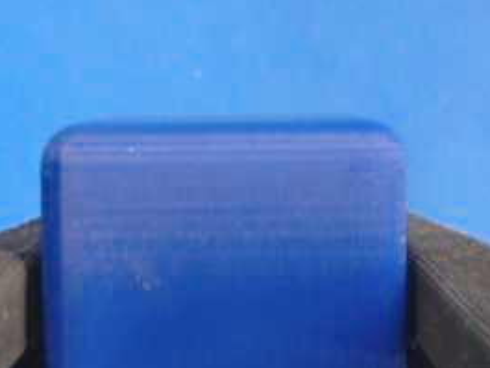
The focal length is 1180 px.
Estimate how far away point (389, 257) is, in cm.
13.2
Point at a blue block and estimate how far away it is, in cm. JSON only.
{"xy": [226, 294], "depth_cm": 13.2}
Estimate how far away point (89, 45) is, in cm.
29.5
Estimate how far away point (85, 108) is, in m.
0.296
